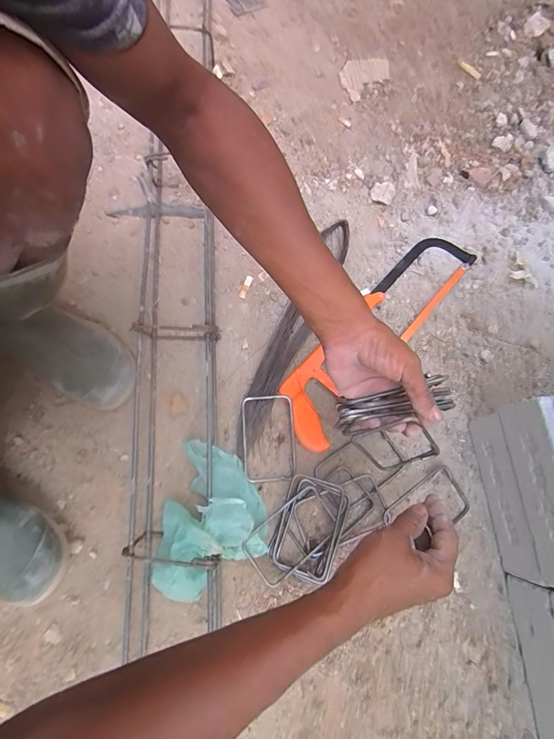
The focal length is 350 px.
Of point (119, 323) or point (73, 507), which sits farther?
point (119, 323)

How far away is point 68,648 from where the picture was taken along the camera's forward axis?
0.432m

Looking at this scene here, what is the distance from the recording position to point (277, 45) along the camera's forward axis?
721mm

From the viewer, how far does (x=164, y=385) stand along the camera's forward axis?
1.711ft

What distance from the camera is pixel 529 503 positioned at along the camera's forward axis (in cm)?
39.6

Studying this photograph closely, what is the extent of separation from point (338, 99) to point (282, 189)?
52.8cm

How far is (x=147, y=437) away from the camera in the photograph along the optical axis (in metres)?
0.495

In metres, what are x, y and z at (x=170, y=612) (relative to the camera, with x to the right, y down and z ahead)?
(-0.134, 0.305, 0.438)

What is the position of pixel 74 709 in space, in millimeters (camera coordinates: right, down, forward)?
(-127, 214, 219)

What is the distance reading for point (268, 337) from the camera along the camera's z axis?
1.795ft

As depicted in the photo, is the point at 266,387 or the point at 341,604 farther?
the point at 266,387

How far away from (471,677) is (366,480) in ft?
0.808

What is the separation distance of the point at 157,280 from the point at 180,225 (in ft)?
0.368

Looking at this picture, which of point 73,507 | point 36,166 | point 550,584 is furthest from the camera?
point 73,507

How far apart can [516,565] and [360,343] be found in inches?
13.81

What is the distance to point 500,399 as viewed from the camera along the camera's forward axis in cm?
51.4

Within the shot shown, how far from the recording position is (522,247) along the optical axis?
0.586 m

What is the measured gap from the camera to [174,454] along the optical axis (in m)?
0.486

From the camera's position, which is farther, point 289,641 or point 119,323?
point 119,323

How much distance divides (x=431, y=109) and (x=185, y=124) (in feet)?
2.027

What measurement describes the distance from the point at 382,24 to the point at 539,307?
685mm

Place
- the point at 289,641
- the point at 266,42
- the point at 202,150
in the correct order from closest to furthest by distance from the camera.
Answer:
the point at 289,641 → the point at 202,150 → the point at 266,42

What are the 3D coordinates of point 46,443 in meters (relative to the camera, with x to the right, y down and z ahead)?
(-0.323, 0.103, 0.489)
